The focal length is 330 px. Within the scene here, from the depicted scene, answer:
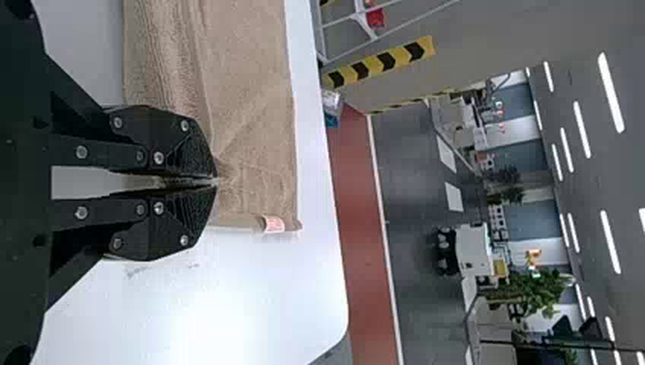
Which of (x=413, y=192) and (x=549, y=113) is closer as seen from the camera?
(x=413, y=192)

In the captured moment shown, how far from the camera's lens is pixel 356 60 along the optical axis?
225.9 cm

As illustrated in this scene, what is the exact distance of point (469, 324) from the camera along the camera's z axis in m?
5.743

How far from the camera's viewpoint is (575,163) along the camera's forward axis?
8.179 m

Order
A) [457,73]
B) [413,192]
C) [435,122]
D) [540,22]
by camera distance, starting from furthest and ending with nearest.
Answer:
[435,122] → [413,192] → [457,73] → [540,22]

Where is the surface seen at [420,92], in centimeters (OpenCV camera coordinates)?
(74.6, -71.5, 264.1)

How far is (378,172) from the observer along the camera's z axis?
3.159 m

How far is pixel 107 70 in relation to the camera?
0.872 feet

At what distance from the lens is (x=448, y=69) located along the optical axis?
2323 millimetres

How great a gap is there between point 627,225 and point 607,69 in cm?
263.5

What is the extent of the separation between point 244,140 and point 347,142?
2.330 metres

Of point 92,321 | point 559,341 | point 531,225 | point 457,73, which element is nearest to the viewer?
point 92,321

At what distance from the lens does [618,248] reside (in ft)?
20.550

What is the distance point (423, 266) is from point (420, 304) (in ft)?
1.781

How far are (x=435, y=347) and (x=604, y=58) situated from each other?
501.4 cm

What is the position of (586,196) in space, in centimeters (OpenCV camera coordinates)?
(620.2, 37.9, 783.5)

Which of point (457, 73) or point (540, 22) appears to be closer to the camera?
point (540, 22)

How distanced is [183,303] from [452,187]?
745.0 centimetres

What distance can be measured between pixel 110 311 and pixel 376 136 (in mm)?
3213

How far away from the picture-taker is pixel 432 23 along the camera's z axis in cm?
201.3

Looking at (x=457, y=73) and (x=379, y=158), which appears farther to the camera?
(x=379, y=158)

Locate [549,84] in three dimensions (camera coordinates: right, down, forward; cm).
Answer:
(625.2, -272.2, 919.9)

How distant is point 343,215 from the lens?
2353 mm
